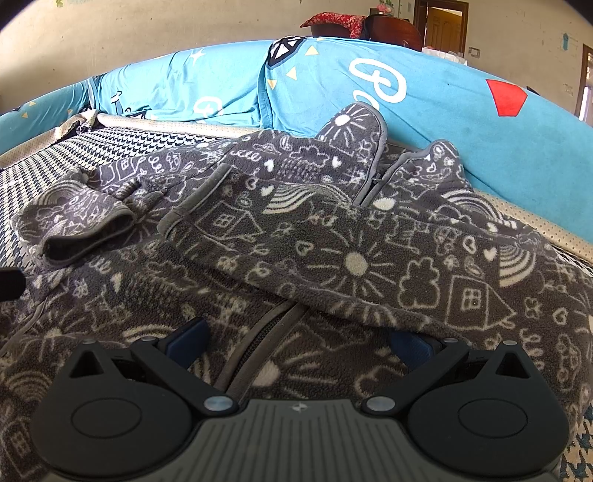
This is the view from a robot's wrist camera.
| far object the point at (354, 121) vs the point at (88, 307) | The point at (354, 121) |
| far object the point at (331, 310) vs the point at (183, 228) | The point at (183, 228) |
| far object the point at (264, 430) vs the point at (166, 98) | The point at (166, 98) |
| the point at (275, 79) camera depth | 35.3 centimeters |
| the point at (183, 228) distance from the point at (166, 98) | 47.0 centimeters |
| estimated 3D distance, the point at (264, 430) to the point at (331, 310) | 8.6 centimeters |
